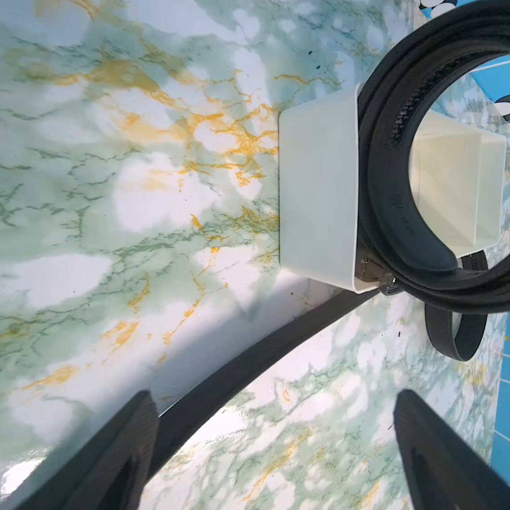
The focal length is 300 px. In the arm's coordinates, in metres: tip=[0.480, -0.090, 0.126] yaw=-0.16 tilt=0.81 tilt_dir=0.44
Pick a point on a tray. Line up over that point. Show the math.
Tray: at (320, 191)
Where the gripper would land: (149, 320)
Gap right in the image ≈ 0.095 m
Gap up in the image ≈ 0.072 m
Image right, in the arm's axes = (cos(yaw), sin(yaw)) = (cos(-0.16), sin(-0.16)) = (0.987, -0.159)
Image up, in the arm's axes = (-sin(yaw), cos(yaw)) = (0.159, 0.987)
Move = gap right × image right + gap up × image up = 0.095 × (0.987, -0.159) + 0.072 × (0.159, 0.987) = (0.105, 0.056) m
New position = tip + move = (0.480, -0.090) + (0.105, 0.056) = (0.585, -0.034) m
Length of the move = √(0.105² + 0.056²) = 0.119 m
Lined up already (within 0.02 m)? 0.119 ≥ 0.02, so no
